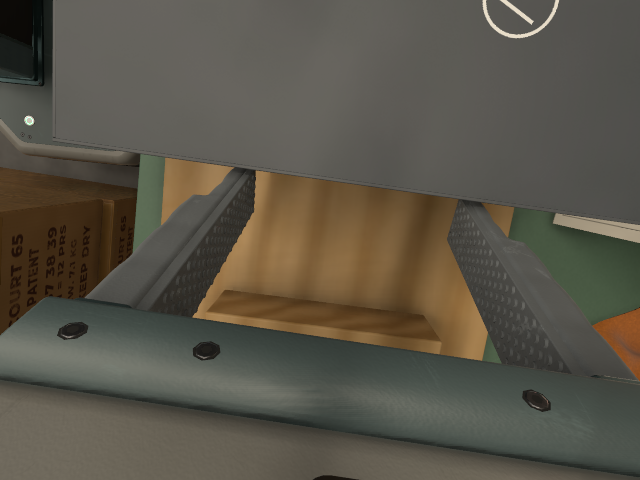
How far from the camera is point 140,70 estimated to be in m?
0.178

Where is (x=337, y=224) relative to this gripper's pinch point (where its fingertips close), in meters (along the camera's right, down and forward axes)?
(-0.002, 0.005, 0.147)

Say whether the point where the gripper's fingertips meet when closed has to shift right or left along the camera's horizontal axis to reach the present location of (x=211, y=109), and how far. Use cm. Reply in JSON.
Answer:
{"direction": "left", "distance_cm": 6.5}

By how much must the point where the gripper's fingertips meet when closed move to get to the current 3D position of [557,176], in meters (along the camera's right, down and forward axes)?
(0.088, -0.010, -0.025)

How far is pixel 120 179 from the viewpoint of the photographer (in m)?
1.153

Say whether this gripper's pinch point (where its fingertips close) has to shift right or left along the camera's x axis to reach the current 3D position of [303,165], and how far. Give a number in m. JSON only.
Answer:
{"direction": "left", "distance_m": 0.024}

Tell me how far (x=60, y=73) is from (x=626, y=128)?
24.7 centimetres

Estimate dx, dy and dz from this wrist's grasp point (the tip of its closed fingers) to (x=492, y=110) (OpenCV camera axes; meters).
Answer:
(0.058, -0.038, -0.030)

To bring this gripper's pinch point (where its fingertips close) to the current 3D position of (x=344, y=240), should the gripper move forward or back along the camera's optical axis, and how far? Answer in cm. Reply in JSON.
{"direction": "forward", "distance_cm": 14.9}

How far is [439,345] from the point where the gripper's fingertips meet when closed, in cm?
15.8

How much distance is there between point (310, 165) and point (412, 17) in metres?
0.074

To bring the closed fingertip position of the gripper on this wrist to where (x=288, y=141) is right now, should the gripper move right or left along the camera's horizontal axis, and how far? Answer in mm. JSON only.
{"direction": "left", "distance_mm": 31}

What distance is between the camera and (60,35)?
0.579 feet

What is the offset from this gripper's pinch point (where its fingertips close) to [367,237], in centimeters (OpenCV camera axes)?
(2.4, 1.6, 14.8)

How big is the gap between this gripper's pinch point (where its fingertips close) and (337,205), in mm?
144

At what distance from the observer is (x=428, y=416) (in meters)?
0.066

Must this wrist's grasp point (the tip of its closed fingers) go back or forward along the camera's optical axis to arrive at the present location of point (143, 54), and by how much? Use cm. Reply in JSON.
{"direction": "back", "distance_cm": 3.0}

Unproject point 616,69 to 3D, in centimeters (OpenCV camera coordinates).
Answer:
(12.5, -7.2, 17.2)

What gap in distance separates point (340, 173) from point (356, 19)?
6.4cm

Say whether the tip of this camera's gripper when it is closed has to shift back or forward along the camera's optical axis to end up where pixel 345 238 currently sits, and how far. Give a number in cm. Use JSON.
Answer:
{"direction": "forward", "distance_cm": 14.9}
